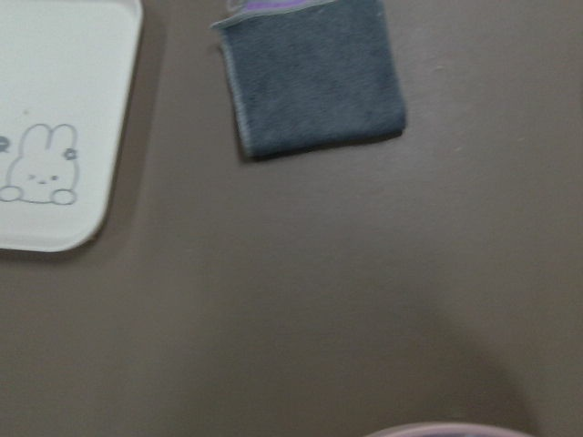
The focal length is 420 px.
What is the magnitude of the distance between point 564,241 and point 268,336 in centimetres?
21.8

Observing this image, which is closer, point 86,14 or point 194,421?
point 194,421

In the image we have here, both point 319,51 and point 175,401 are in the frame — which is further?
point 319,51

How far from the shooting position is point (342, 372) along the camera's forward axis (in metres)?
0.281

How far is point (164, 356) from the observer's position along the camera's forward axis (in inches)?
11.30

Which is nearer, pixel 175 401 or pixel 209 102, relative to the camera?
pixel 175 401

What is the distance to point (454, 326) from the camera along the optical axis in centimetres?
28.6

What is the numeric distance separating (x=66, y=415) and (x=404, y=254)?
0.833 ft

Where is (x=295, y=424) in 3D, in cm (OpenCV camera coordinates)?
(0.2, 13.6, 27.5)

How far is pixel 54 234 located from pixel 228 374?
161mm

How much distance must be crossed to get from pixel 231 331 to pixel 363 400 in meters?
0.098

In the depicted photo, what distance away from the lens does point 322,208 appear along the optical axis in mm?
307

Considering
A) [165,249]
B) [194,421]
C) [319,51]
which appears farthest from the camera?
[319,51]

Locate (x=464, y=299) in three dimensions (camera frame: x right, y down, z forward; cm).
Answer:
(11.8, 5.7, 29.0)

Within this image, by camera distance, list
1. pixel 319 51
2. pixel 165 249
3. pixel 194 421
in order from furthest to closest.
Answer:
pixel 319 51
pixel 165 249
pixel 194 421

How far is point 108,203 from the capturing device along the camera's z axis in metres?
0.312

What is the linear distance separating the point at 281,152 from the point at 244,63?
3.06 inches

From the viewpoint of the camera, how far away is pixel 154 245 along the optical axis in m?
0.304

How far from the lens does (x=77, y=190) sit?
0.315m

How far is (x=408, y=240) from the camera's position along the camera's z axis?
0.984 ft

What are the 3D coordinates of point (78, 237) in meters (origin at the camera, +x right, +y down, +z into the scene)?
(-0.153, 0.014, 0.301)

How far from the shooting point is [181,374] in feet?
0.932

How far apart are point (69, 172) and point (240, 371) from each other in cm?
19.5
